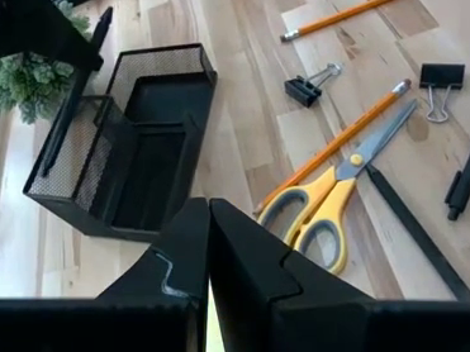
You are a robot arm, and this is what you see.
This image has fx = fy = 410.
**Question:** The gripper needs to line up with the black pen at (457, 196); what side-to-side move does that take?
A: 198mm left
B: 198mm right
**Answer:** B

**Question:** How far does the hand need to go straight ahead to be even with the scissors?
A: 343mm
B: 208mm
**Answer:** B

**Question:** What advance is still needed to bring the fingertips level with the black pen at (457, 196)?
A: 525mm
B: 304mm
C: 177mm
**Answer:** C

**Question:** How much left-right adjustment before the fingers are lined up with the scissors?
A: 98mm left
B: 98mm right
**Answer:** B

